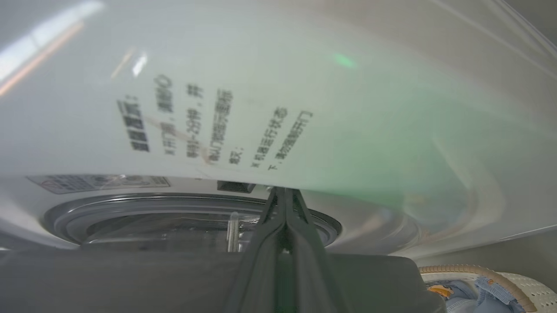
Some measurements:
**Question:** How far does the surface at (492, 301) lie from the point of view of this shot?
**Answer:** Approximately 0.315 m.

